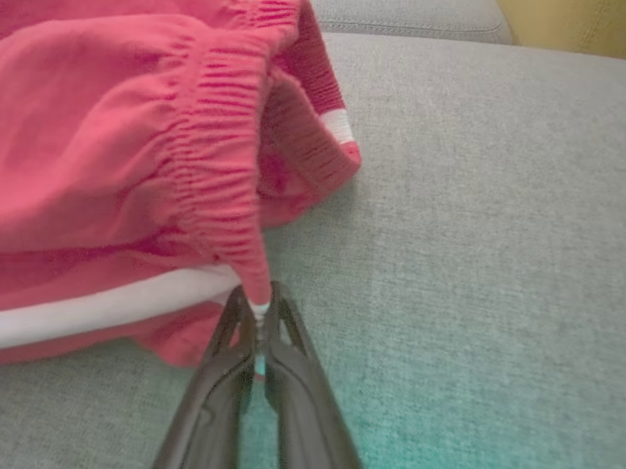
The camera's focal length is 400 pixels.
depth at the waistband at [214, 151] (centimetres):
9
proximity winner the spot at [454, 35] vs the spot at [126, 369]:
spot at [126, 369]
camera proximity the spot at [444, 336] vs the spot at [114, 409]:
spot at [114, 409]
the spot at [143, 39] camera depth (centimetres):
11
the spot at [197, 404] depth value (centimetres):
7
